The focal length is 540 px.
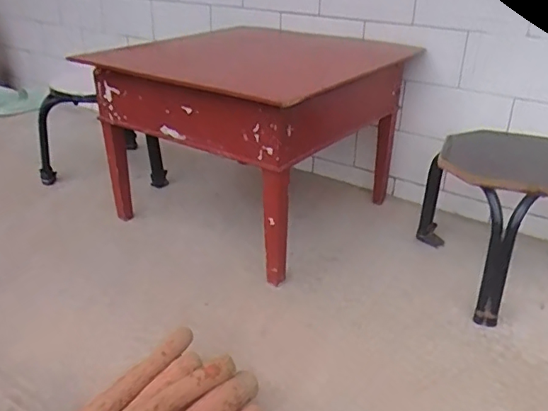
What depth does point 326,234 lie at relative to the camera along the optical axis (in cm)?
137.1

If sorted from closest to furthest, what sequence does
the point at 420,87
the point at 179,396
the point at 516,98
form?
the point at 179,396, the point at 516,98, the point at 420,87

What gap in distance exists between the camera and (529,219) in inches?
50.89

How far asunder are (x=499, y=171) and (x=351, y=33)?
0.56 meters

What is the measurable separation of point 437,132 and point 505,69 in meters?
0.23

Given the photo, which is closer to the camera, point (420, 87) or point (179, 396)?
point (179, 396)

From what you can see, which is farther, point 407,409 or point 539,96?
point 539,96

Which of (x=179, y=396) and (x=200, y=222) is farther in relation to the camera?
(x=200, y=222)

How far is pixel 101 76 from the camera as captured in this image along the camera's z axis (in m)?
1.28

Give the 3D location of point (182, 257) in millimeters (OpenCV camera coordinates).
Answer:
(-221, 125, 1290)

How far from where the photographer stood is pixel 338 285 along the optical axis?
1184mm

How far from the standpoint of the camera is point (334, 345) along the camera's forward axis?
100.4cm

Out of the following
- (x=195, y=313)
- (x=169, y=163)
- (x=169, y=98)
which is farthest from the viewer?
(x=169, y=163)

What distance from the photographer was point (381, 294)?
1.16 metres

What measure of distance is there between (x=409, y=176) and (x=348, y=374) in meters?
0.78

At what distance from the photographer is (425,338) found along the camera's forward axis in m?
1.02

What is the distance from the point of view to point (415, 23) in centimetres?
142.2

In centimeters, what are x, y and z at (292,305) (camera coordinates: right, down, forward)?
(3.8, 20.9, 112.0)

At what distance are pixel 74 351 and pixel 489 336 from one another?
2.578 ft

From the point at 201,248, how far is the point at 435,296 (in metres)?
0.56

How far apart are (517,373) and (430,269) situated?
354 millimetres

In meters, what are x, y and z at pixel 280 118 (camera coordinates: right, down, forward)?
(0.012, -0.168, 1.041)

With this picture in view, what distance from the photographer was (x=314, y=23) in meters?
1.58
